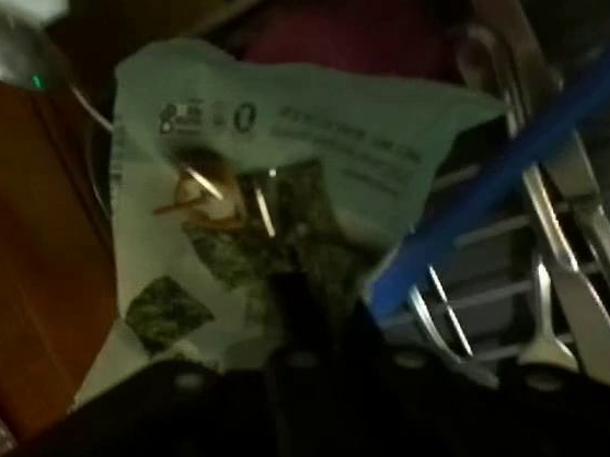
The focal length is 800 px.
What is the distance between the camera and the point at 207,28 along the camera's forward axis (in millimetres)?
349

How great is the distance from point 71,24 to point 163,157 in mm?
402

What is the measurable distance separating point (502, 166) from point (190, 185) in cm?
22.3

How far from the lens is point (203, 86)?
168 millimetres

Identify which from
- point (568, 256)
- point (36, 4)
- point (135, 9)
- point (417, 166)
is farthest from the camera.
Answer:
point (135, 9)

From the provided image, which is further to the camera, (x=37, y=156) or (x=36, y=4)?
(x=37, y=156)

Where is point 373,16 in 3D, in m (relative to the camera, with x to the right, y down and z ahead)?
(0.027, -0.088, 0.343)

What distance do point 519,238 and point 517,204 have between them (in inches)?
0.68

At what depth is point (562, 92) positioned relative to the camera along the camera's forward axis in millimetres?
345

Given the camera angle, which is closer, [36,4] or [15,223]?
[36,4]

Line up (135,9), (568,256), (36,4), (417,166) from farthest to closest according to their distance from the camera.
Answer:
(135,9)
(568,256)
(36,4)
(417,166)

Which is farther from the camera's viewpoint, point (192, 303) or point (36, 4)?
point (36, 4)

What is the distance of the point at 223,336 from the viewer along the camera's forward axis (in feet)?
0.548

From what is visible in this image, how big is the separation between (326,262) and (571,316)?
0.267 meters

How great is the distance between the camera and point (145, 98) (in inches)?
6.76

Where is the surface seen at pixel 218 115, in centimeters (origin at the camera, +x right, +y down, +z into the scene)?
(-1.8, -2.4, 16.6)

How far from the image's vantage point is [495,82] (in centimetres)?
37.7

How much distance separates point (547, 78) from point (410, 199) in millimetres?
239

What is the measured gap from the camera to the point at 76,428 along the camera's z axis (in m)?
0.103

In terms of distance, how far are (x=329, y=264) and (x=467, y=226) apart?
23.1 centimetres

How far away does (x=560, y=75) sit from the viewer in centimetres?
37.9

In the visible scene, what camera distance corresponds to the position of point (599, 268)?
388 mm

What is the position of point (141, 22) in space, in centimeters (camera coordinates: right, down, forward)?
(-10.5, -13.4, 51.0)
